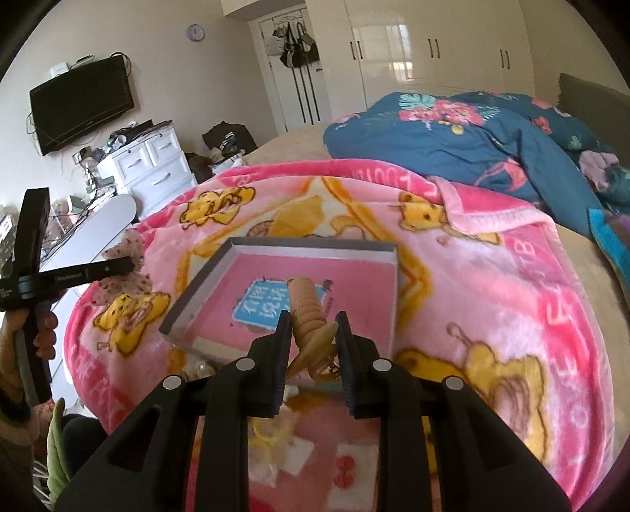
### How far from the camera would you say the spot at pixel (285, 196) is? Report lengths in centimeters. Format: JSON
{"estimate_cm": 61.2}

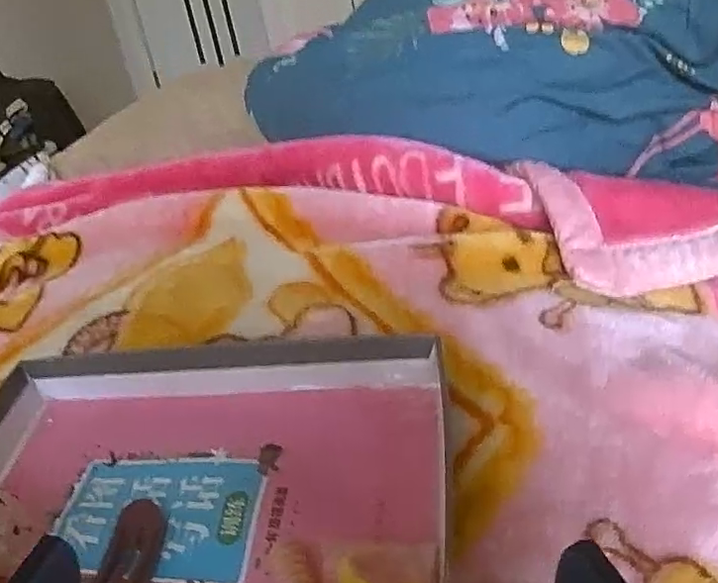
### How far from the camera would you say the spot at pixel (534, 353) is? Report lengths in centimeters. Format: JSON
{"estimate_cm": 37.7}

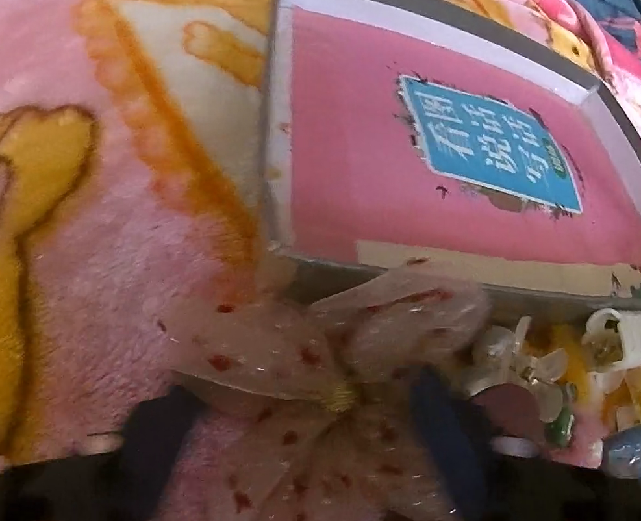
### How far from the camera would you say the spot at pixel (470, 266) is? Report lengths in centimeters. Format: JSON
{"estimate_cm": 16.5}

